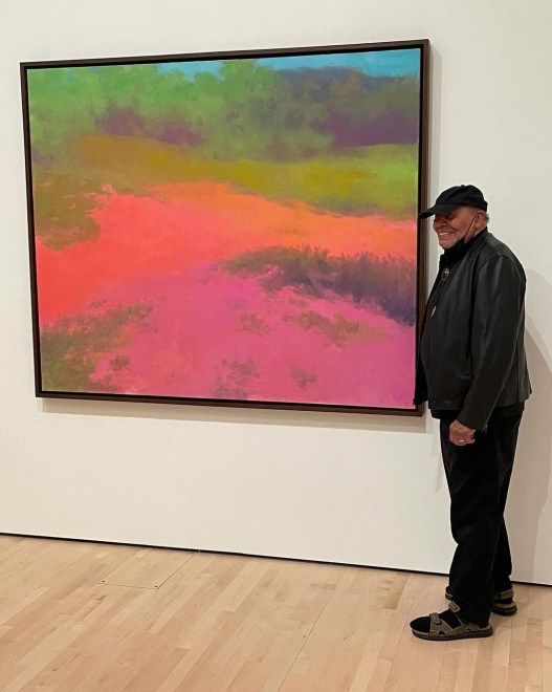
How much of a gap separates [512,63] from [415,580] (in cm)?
192

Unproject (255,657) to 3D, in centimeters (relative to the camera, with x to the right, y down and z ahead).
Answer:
(-6, 97, 271)

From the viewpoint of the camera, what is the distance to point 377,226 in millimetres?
3221

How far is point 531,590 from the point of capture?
10.6 feet

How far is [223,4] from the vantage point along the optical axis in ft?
10.8

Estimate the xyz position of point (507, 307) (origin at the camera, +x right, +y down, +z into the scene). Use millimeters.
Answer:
(701, -116, 2650)

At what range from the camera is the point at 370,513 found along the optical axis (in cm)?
340

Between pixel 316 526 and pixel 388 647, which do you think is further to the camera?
pixel 316 526

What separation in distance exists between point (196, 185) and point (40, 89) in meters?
0.76

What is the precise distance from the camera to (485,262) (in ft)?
8.86

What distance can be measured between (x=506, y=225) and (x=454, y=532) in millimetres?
1092

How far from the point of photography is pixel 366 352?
130 inches

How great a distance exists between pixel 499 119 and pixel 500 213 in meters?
0.33

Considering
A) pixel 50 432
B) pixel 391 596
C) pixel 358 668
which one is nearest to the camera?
pixel 358 668

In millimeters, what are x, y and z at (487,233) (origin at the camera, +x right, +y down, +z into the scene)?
(681, -362, 2814)

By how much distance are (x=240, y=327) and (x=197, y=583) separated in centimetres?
98

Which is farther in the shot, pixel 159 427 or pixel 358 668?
pixel 159 427

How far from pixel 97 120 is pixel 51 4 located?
503 millimetres

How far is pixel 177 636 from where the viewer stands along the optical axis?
2.85 m

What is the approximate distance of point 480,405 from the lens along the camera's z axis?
269 cm

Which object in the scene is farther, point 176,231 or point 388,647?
point 176,231

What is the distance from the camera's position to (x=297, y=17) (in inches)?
127

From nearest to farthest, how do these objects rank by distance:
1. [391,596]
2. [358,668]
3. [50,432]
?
[358,668], [391,596], [50,432]
